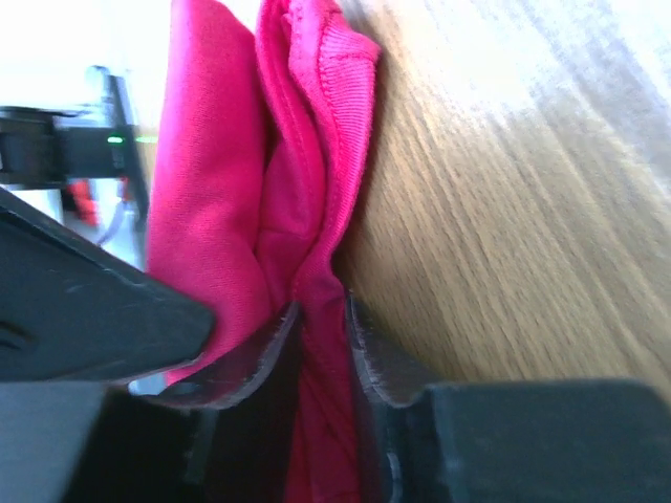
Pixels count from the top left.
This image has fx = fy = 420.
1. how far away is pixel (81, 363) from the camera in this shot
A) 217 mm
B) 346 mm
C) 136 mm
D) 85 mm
D)
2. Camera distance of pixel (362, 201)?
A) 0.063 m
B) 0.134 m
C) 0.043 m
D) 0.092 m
B)
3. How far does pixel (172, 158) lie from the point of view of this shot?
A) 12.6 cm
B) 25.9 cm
A)
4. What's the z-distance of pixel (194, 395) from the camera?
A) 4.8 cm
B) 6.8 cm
B)
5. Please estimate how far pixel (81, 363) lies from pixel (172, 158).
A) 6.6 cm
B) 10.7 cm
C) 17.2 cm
A)
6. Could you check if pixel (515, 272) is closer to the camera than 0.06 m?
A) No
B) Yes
A)
